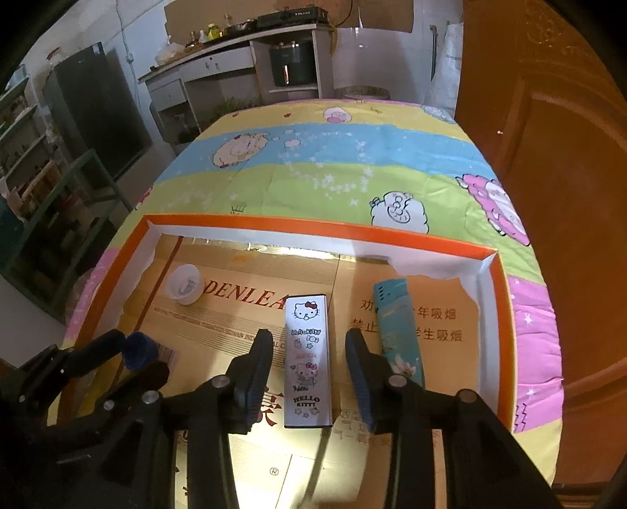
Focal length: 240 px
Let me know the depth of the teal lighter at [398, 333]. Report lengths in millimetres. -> 126 millimetres
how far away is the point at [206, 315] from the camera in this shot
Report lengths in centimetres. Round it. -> 16 centimetres
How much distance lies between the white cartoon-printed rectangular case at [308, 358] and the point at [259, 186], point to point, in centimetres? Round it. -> 19 centimetres
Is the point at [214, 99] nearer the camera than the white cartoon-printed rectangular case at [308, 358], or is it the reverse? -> the white cartoon-printed rectangular case at [308, 358]
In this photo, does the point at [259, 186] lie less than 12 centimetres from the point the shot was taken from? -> nope
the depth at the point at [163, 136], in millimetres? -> 1494 millimetres
